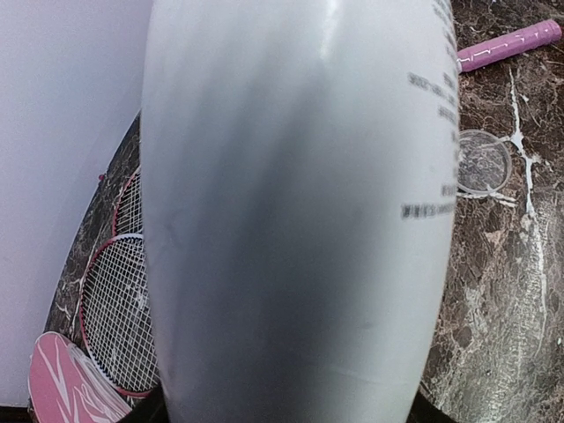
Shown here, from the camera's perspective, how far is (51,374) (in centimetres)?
35.9

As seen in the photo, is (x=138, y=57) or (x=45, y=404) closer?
(x=45, y=404)

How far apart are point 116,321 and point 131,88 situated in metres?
0.435

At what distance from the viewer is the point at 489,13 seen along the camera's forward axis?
0.898 feet

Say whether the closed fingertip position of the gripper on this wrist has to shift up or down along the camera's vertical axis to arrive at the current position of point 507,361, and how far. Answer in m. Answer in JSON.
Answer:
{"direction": "down", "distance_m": 0.060}

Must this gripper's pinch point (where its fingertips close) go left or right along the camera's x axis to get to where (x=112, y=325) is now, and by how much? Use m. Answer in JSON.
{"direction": "left", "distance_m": 0.219}

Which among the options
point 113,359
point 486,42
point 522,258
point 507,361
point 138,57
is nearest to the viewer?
point 507,361

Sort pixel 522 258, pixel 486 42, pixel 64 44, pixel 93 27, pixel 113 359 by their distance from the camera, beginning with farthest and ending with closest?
pixel 93 27, pixel 64 44, pixel 113 359, pixel 486 42, pixel 522 258

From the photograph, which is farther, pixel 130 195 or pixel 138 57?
pixel 138 57

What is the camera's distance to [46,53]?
35.8 cm

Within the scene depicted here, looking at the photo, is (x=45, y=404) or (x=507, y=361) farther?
(x=45, y=404)

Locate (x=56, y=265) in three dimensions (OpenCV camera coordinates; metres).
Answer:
(-0.415, 0.101, 0.468)

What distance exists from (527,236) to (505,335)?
8.3 centimetres

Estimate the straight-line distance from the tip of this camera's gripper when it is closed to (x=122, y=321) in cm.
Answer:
32.9

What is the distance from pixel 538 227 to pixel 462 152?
0.099m

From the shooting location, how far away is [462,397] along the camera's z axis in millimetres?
170

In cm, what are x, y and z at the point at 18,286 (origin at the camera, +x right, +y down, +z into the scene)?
(-46.8, 13.5, 40.4)

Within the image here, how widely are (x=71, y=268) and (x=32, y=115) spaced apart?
27.4 centimetres

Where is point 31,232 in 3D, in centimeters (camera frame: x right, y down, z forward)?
(-43.3, 3.5, 41.7)

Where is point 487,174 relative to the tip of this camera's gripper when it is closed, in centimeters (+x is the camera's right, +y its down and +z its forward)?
(18.8, -8.8, 13.0)

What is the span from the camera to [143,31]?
49.7 centimetres

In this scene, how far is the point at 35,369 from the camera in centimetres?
37.6

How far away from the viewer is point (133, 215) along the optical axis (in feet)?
1.321

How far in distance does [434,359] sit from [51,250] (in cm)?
60.1

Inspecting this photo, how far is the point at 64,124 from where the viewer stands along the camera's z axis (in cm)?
43.0

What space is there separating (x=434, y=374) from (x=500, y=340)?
5.8 cm

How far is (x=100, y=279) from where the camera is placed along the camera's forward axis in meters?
0.386
